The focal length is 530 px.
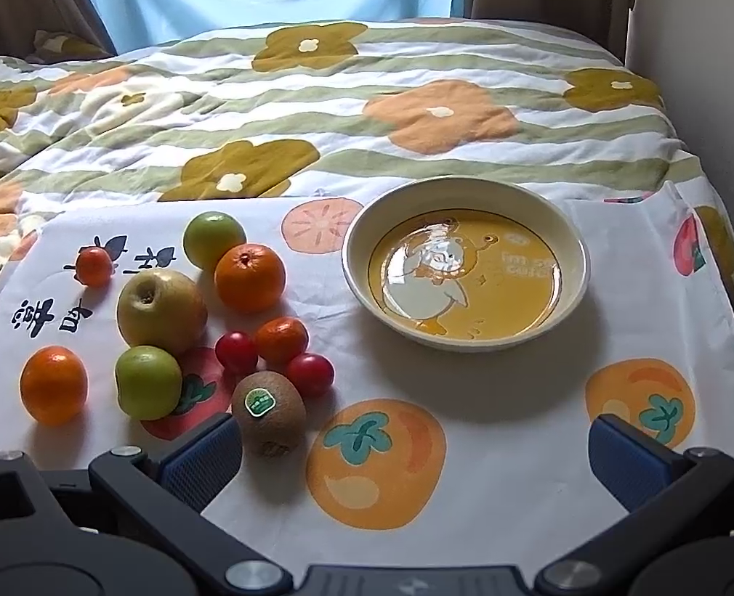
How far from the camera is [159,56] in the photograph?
1264mm

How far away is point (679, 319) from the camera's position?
15.89 inches

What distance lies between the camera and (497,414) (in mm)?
367

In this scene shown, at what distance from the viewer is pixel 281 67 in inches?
47.22

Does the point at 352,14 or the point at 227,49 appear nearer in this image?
the point at 227,49

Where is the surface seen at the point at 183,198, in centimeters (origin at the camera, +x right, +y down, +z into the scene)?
(-32.2, -17.1, 89.9)

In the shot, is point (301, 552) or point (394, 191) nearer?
point (301, 552)

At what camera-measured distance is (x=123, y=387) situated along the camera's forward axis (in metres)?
0.36

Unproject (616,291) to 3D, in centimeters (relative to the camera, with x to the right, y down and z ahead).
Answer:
(21.5, -0.5, 43.4)

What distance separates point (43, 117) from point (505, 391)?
126.4 centimetres

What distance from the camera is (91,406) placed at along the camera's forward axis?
0.39 meters

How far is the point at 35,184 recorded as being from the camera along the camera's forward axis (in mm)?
986

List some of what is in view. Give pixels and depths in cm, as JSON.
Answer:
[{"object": "kiwi", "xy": [268, 413], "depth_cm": 33.8}, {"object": "yellow duck-print bowl", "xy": [571, 250], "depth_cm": 43.6}, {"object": "yellow pear", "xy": [162, 308], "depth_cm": 38.5}, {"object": "small lone mandarin", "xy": [94, 265], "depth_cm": 46.7}]

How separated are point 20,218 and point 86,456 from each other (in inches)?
30.83

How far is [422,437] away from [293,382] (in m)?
0.10

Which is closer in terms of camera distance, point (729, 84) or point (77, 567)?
point (77, 567)

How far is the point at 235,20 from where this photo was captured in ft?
5.21

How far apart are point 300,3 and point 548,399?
1601mm
